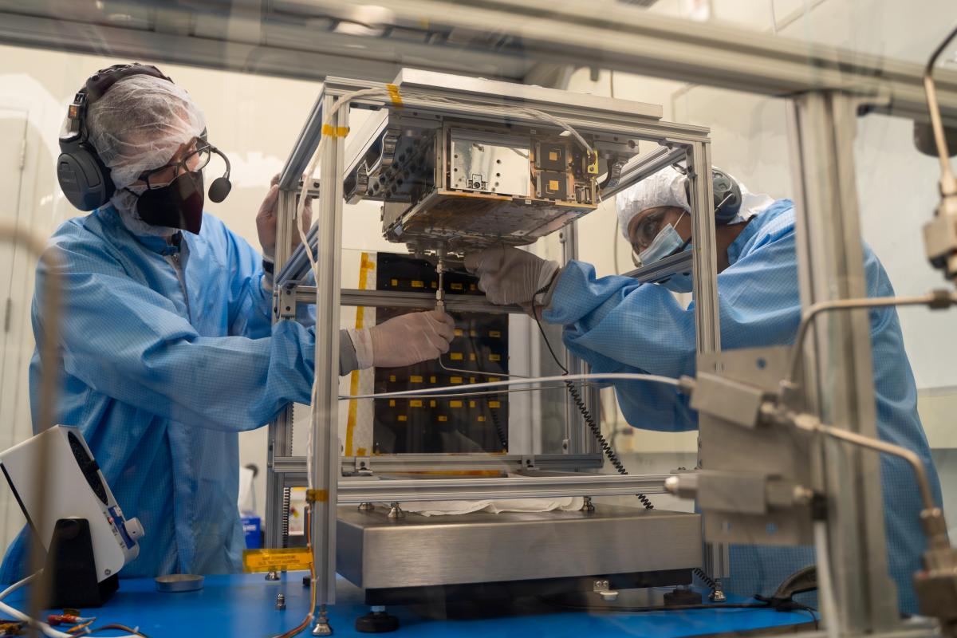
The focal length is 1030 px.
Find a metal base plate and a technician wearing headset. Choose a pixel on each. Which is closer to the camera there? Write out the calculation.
Metal base plate: pixel (511, 545), depth: about 137.9 cm
Technician wearing headset: pixel (745, 320), depth: about 158.2 cm
Depths: 137.9 < 158.2
Closer: metal base plate
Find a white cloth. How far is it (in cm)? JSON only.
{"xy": [492, 506], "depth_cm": 151.5}
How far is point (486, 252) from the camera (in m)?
1.801
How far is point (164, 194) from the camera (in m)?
1.890
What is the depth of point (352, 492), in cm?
141.0
